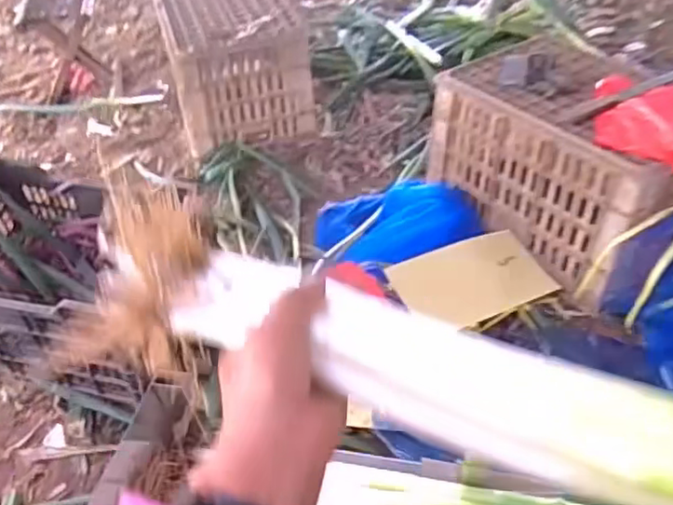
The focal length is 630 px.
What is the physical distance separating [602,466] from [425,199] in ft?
3.428

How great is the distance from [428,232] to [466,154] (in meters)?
0.179

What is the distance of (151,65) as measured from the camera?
2.074 m

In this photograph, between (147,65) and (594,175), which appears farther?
(147,65)

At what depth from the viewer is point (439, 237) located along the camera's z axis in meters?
1.280

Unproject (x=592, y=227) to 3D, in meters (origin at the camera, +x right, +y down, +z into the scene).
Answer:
(0.443, -0.040, 1.129)

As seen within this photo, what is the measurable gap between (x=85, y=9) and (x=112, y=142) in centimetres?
37.5

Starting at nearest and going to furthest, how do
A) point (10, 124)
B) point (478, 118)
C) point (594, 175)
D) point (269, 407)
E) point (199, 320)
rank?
1. point (269, 407)
2. point (199, 320)
3. point (594, 175)
4. point (478, 118)
5. point (10, 124)

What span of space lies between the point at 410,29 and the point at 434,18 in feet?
0.349

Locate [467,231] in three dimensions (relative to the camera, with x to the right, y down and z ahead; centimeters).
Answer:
(26.2, -3.9, 129.4)

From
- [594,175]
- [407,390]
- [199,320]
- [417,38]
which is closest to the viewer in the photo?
[407,390]

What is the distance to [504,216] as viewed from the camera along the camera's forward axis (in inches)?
50.46

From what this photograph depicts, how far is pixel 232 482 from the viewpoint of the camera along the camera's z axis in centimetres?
29.5

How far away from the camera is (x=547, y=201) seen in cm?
118.9

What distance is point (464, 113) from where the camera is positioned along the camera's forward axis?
1.267 metres

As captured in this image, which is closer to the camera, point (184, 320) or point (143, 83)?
point (184, 320)

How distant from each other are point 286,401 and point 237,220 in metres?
1.134

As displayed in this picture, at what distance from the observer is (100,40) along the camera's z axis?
222.6 centimetres

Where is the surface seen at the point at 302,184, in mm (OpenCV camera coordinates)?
(-87, -161, 1552)

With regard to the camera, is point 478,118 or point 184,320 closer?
point 184,320

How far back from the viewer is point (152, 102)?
1.848 meters

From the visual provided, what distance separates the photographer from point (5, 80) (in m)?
2.052

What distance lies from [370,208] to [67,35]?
3.815 feet
